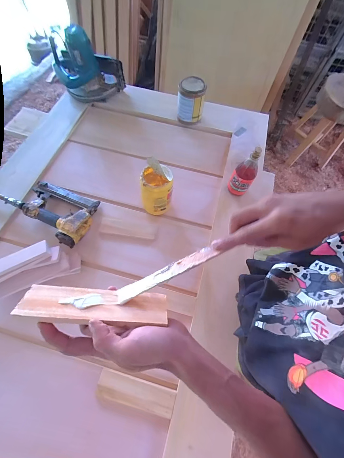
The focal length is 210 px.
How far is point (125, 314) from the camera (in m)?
0.264
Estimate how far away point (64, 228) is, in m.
0.615
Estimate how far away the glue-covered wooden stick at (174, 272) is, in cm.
28.5
